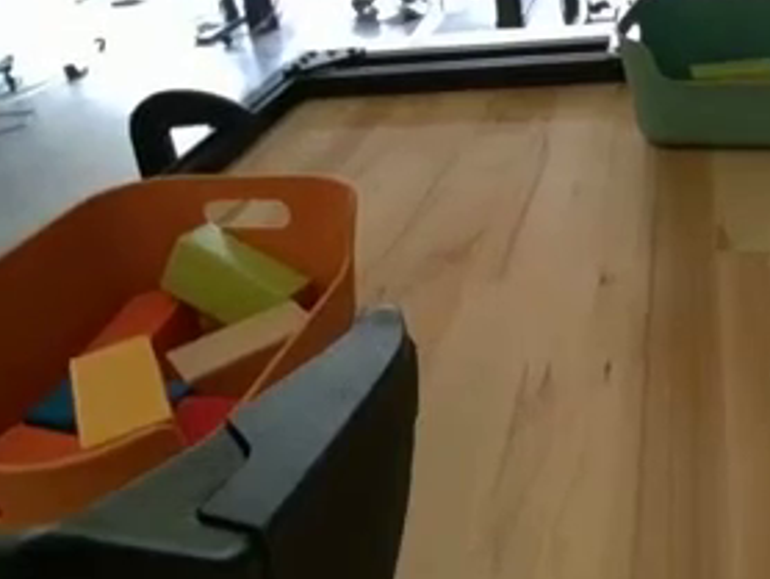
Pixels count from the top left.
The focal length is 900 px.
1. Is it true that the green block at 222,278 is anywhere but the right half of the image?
yes
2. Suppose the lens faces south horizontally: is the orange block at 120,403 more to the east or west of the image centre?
east
